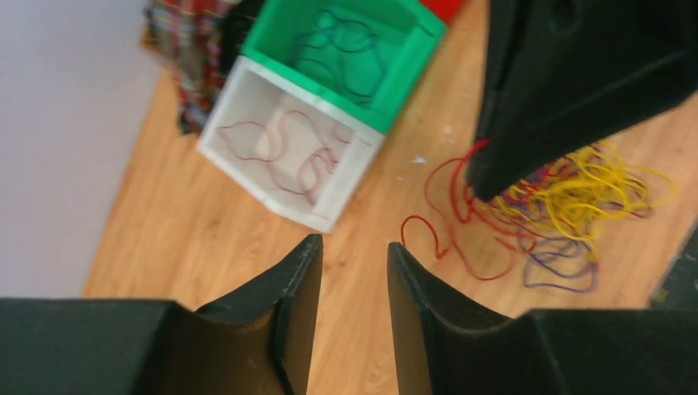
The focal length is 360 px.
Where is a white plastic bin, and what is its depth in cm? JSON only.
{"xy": [294, 150], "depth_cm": 44.5}
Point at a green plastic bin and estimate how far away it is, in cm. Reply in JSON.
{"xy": [350, 48], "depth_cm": 42.0}
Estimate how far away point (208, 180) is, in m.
0.513
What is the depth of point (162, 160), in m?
0.564
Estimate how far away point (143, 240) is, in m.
0.568
